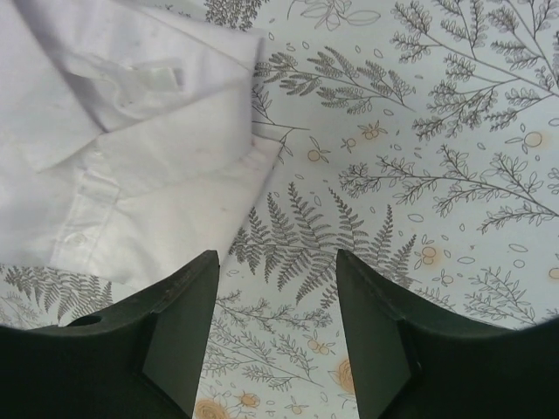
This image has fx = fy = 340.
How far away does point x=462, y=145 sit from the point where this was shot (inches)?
Its depth is about 8.5 inches.
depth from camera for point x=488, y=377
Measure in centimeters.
That's 4.6 centimeters.
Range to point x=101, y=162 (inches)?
Maybe 9.8 inches.
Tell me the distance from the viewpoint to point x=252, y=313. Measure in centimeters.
Roughly 30.1 centimeters from the viewpoint.
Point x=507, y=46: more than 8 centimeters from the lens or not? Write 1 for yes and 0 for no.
1
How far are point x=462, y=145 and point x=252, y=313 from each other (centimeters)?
The distance is about 21.0 centimeters.
